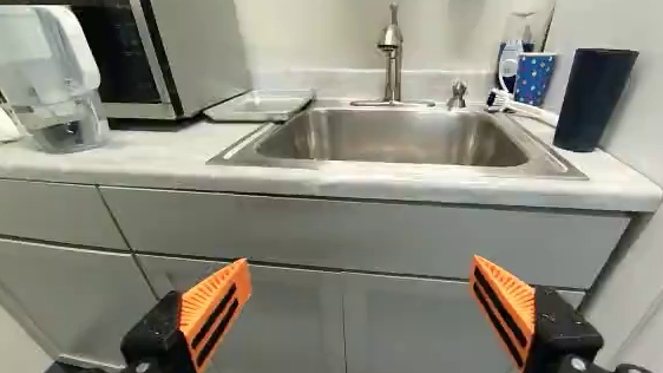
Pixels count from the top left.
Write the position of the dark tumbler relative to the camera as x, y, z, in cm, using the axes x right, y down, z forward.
(39.1, -20.4, 44.6)
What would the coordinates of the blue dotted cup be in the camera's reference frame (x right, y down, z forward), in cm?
(45.1, -34.1, 70.1)
